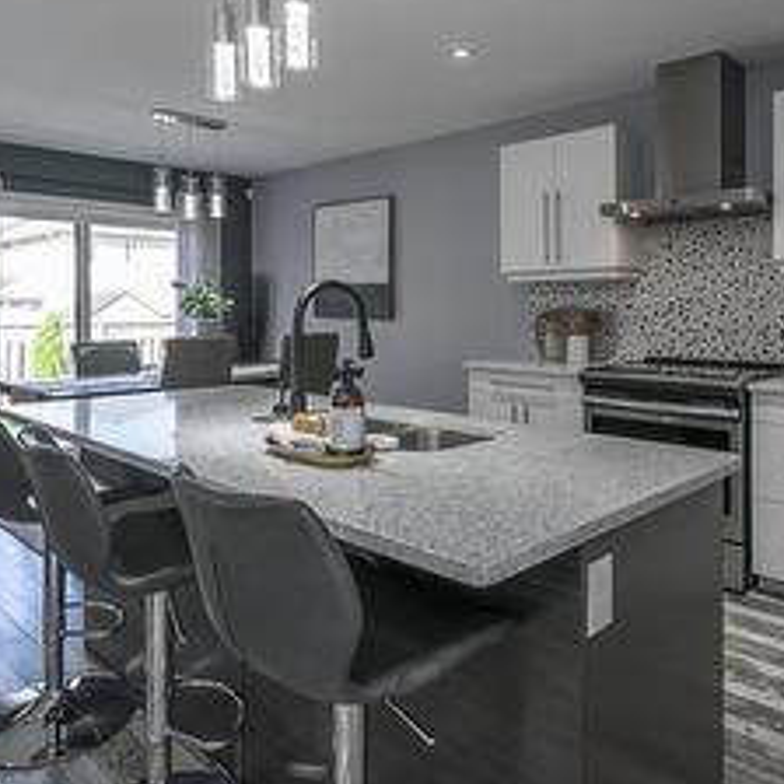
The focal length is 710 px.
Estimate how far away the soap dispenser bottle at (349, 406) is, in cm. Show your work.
Edges: (347, 359), (346, 454)
Real size ≈ 22.3 cm
Size in the image = √((347 - 346)² + (454 - 359)²) = 95 px
Distance from the camera = focal length × real size / size in the image = 710 × 22.3 / 95 = 166.7 cm
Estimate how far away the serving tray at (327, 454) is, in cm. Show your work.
Edges: (266, 452), (375, 460)
Real size ≈ 25.4 cm
Size in the image = √((375 - 266)² + (460 - 452)²) = 109 px
Distance from the camera = focal length × real size / size in the image = 710 × 25.4 / 109 = 165.4 cm
